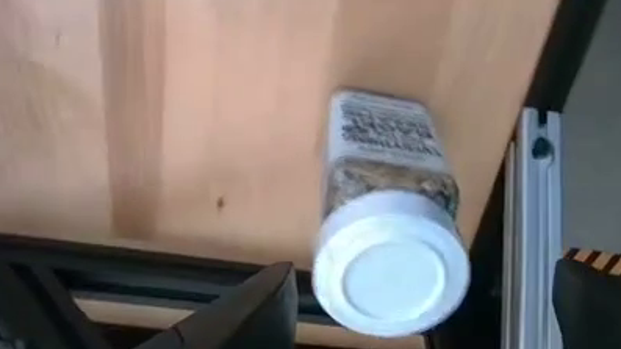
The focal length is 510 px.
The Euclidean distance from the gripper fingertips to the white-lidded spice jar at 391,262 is 2.9 centimetres.
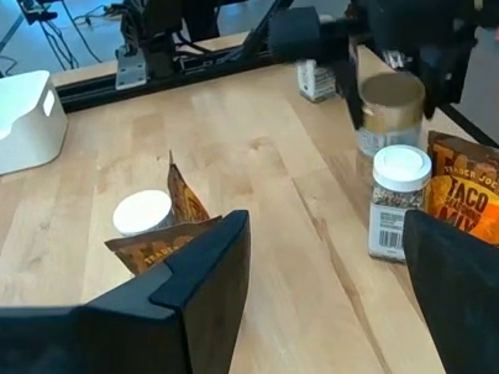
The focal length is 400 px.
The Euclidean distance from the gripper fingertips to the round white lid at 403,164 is 21.7 centimetres.
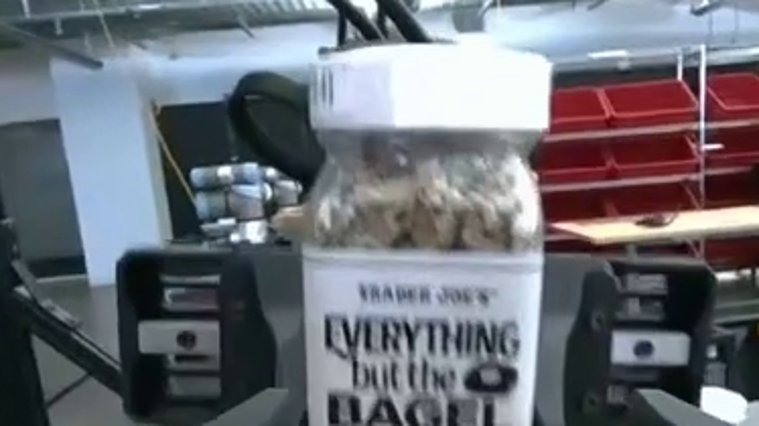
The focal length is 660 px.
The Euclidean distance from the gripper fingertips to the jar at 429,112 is 4.9 centimetres.
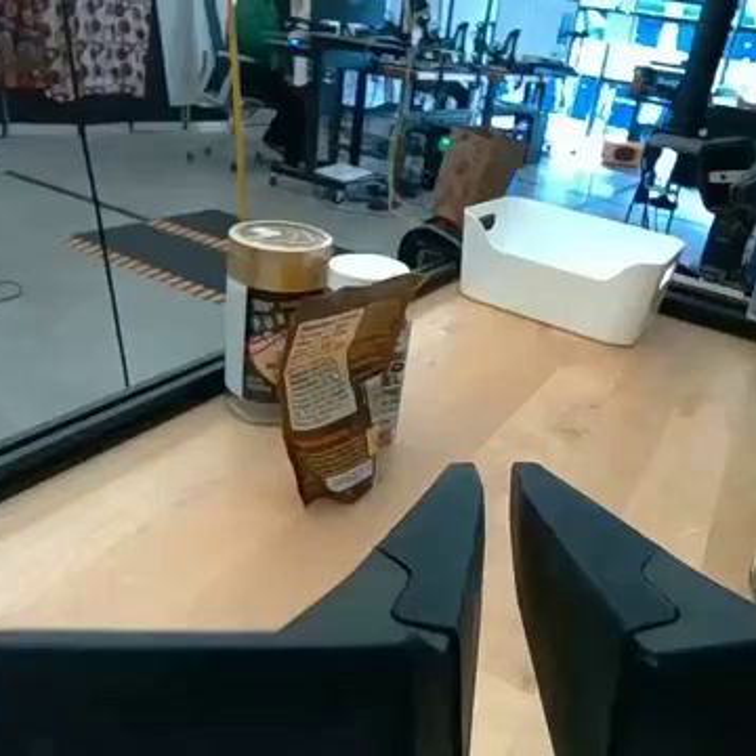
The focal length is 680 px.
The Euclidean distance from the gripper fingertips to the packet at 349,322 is 23.0 centimetres.
